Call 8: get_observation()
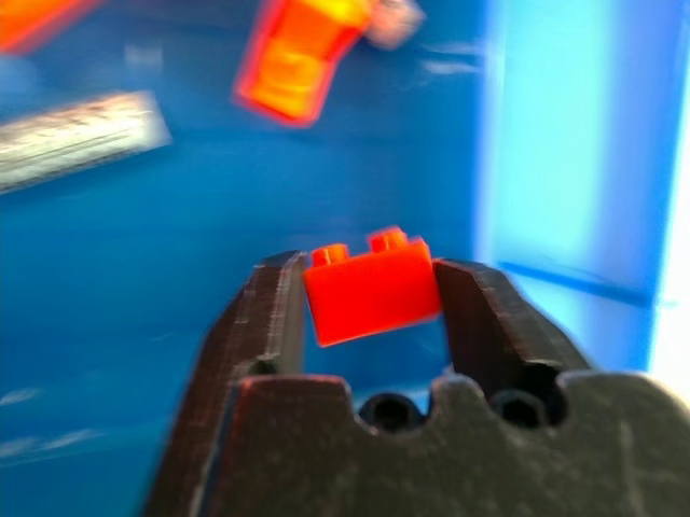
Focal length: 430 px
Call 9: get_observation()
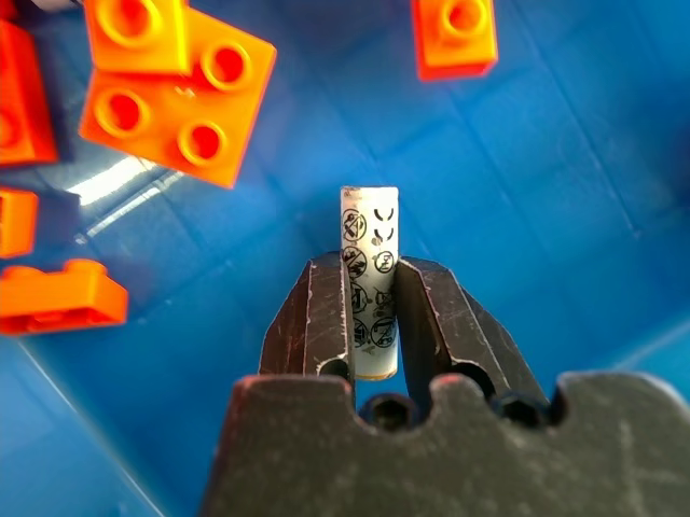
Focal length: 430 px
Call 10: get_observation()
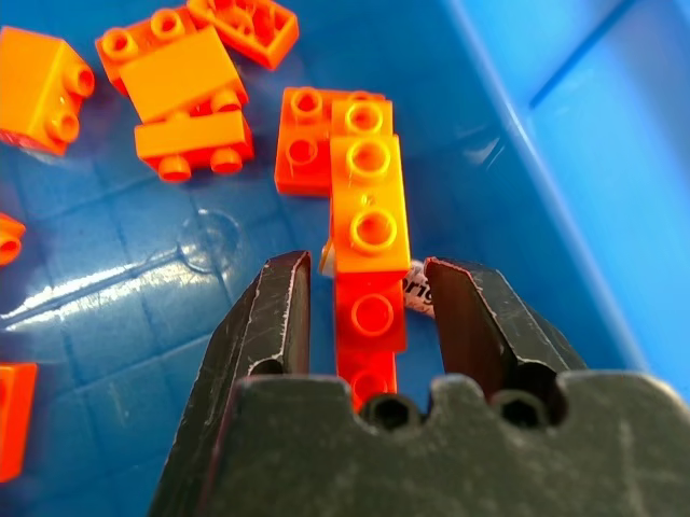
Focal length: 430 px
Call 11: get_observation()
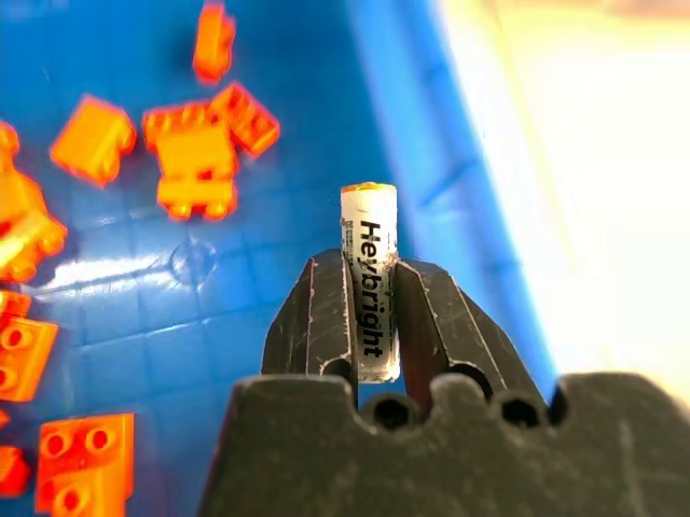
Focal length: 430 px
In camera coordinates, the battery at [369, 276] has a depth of 9.9 cm.
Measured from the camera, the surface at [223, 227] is 19.1 cm away.
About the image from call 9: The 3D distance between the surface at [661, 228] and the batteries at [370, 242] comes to 8.9 cm.
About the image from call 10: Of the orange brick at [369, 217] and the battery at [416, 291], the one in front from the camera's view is the orange brick.
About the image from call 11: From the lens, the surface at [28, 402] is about 16.4 cm away.
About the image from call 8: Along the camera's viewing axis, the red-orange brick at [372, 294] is 10.9 cm out.
